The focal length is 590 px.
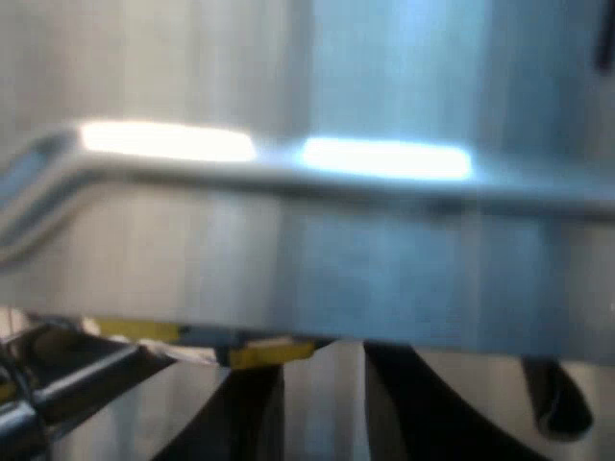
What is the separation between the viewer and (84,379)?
19.9cm

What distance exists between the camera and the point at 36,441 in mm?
203

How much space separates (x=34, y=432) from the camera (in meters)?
0.200

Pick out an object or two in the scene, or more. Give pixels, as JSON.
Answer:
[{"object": "metal panel", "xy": [307, 251]}]
